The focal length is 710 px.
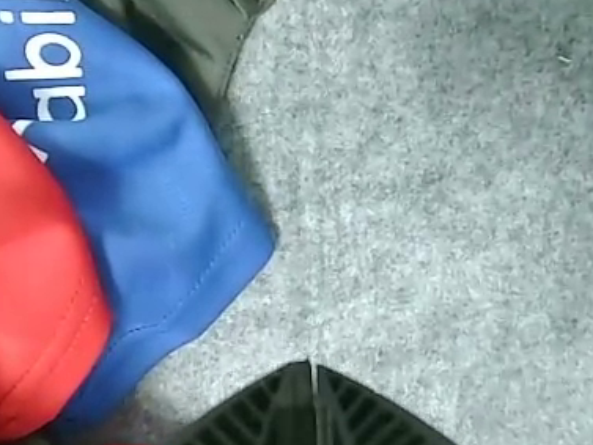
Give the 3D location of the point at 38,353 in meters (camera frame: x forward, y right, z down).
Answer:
(0.199, -0.070, 0.036)

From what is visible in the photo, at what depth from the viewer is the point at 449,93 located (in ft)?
0.702

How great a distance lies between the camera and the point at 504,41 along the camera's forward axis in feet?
0.686

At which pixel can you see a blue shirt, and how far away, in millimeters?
(151, 198), 205 millimeters

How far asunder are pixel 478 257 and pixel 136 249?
10.5 centimetres

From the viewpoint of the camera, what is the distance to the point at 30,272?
0.187 m

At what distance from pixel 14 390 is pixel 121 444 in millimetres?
60

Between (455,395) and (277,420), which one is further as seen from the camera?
(455,395)

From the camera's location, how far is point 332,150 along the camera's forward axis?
222mm

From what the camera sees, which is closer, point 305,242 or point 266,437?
point 266,437

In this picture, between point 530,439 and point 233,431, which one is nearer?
point 233,431

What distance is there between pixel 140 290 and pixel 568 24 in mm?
147

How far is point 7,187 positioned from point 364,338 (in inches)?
4.57

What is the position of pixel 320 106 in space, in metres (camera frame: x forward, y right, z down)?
(0.220, 0.007, -0.036)

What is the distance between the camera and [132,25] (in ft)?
0.673

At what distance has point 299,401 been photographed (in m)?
0.116

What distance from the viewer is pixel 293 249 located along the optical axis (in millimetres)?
230

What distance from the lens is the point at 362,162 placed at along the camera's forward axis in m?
0.222
